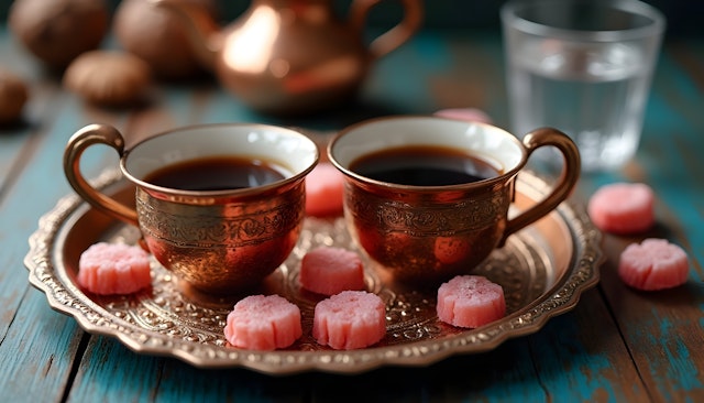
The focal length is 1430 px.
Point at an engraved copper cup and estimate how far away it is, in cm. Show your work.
Location: (207, 218)
Endpoints: (64, 167), (301, 222)
Size in pixels = √((301 − 64)² + (222 − 167)²) = 243 px
Actual size ≈ 8.5 cm
Distance = focal length × actual size / size in pixels = 1430 × 8.5 / 243 = 50.0 cm
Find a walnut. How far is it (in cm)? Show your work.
Location: (108, 77)
Endpoints: (64, 74), (150, 80)
Size in pixels = √((150 − 64)² + (80 − 74)²) = 86 px
Actual size ≈ 4.5 cm
Distance = focal length × actual size / size in pixels = 1430 × 4.5 / 86 = 74.8 cm
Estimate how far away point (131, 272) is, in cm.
51.5
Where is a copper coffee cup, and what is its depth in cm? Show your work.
Location: (440, 210)
Endpoints: (345, 206), (579, 173)
Size in pixels = √((579 − 345)² + (206 − 173)²) = 236 px
Actual size ≈ 8.4 cm
Distance = focal length × actual size / size in pixels = 1430 × 8.4 / 236 = 50.9 cm
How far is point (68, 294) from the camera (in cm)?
49.4
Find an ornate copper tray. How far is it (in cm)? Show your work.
Location: (413, 316)
Endpoints: (34, 285), (593, 285)
Size in pixels = 593 − 34 = 559 px
Actual size ≈ 19.9 cm
Distance = focal length × actual size / size in pixels = 1430 × 19.9 / 559 = 50.9 cm
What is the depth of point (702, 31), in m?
0.881
